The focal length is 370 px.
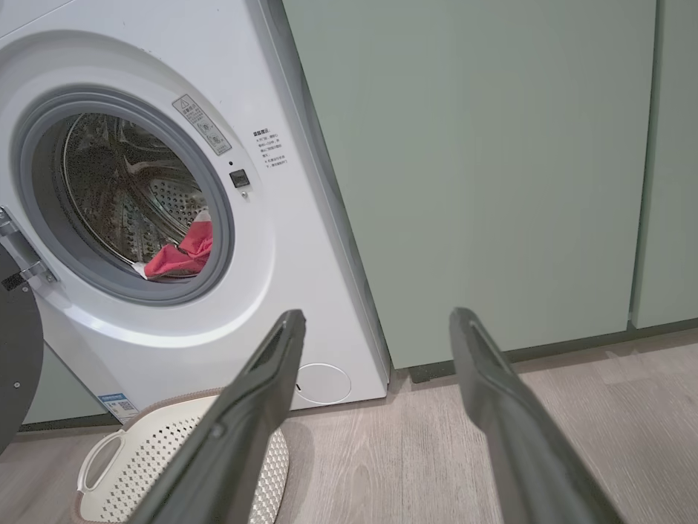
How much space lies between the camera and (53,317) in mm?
709

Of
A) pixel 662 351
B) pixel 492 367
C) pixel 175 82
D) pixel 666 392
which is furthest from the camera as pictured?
pixel 662 351

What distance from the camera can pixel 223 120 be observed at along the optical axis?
1.699 ft

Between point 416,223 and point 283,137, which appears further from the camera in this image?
point 416,223

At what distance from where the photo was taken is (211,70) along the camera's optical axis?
0.476 meters

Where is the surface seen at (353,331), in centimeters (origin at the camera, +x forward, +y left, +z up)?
(64.5, -0.8, -12.6)

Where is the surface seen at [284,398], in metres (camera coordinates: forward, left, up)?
(0.088, 0.016, -0.034)

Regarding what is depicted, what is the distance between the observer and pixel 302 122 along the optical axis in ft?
1.663

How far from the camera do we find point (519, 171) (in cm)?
50.6

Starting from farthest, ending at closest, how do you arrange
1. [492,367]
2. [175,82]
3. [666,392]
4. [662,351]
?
[662,351]
[666,392]
[175,82]
[492,367]

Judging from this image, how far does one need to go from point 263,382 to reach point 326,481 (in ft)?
2.158

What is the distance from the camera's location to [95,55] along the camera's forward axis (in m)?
0.497

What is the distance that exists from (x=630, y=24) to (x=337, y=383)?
0.705m

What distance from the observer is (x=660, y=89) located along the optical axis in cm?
44.2

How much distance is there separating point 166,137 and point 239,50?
0.544 ft

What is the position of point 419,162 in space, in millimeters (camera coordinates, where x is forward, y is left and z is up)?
(515, -101, 139)

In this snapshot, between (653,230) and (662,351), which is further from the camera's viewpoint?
(662,351)

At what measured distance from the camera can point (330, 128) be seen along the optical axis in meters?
0.506

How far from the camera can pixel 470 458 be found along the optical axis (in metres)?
0.578

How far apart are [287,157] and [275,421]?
0.470m

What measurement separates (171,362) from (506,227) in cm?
66.9

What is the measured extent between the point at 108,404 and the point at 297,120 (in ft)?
2.518

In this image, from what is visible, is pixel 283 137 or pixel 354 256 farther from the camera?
pixel 354 256
